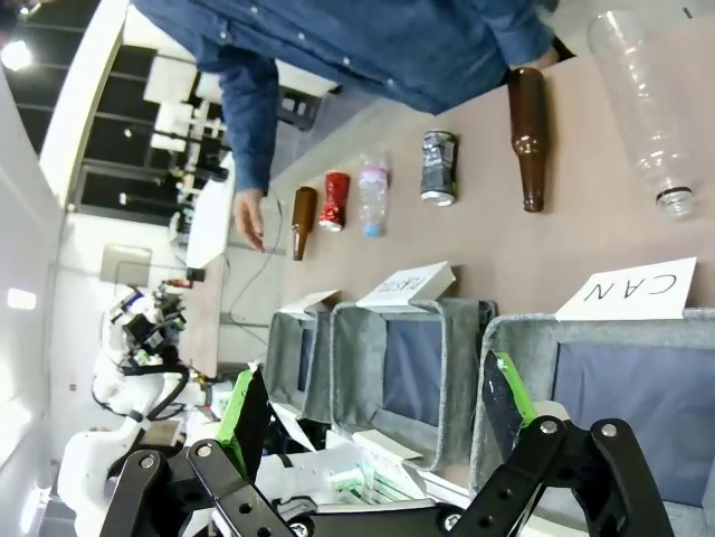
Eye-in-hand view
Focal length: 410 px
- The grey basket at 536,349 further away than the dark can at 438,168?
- No
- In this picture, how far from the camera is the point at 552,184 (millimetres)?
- The camera is 457 mm from the point at 552,184.
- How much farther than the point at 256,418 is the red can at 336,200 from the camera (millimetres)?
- That's about 739 mm.
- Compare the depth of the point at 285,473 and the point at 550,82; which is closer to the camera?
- The point at 550,82, I think.
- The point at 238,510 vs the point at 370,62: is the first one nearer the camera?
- Yes
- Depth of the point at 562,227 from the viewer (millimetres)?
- It's about 439 mm away.
